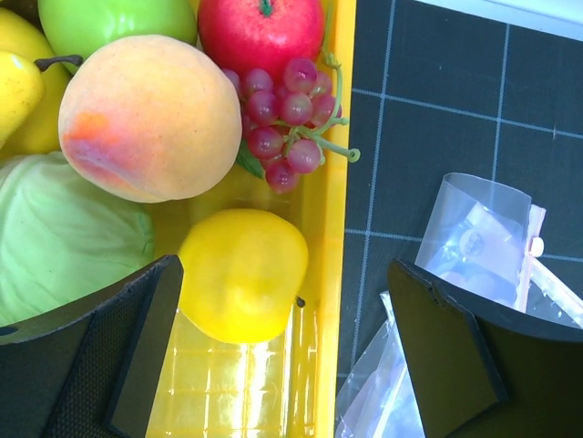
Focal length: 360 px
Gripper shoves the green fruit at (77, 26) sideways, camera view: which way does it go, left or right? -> left
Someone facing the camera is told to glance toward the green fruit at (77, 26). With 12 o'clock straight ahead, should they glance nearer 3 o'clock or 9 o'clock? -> 3 o'clock
